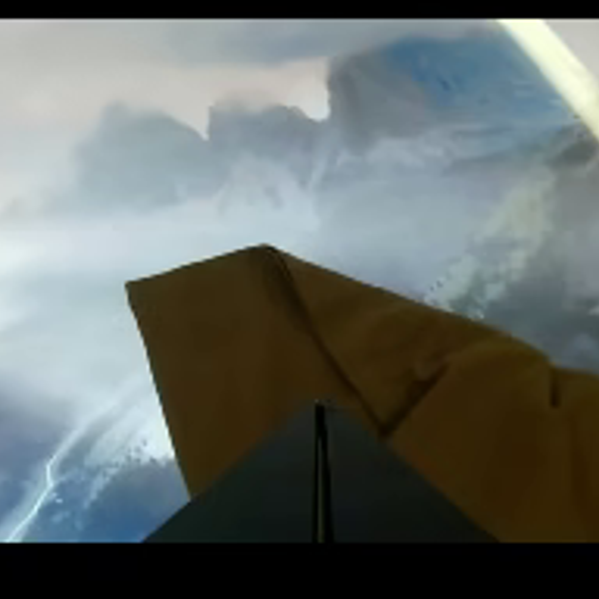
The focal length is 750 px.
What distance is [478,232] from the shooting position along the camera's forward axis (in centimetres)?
57.8

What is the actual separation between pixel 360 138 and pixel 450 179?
82 millimetres

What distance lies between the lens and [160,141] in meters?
0.626

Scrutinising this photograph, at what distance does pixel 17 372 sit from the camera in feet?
1.767

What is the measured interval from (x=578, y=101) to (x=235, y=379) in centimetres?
39.3

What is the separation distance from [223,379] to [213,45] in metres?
0.356

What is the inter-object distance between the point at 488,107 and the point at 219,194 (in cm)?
23.8

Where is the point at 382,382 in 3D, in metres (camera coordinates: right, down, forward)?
(0.050, 0.050, 0.458)

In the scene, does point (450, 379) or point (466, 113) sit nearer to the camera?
point (450, 379)

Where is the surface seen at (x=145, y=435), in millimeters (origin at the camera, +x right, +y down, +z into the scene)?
(-107, 94, 519)

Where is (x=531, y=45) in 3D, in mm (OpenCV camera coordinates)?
(205, -224, 662)

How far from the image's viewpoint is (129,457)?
0.513 metres

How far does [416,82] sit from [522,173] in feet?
0.408

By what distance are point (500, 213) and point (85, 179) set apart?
1.094 feet

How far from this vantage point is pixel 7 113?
640mm

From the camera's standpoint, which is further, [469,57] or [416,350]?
[469,57]

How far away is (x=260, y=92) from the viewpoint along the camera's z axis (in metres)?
0.647

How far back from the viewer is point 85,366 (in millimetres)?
541

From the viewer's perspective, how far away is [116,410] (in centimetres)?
52.7

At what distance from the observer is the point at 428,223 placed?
0.583m

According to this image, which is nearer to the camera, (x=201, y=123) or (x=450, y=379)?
(x=450, y=379)
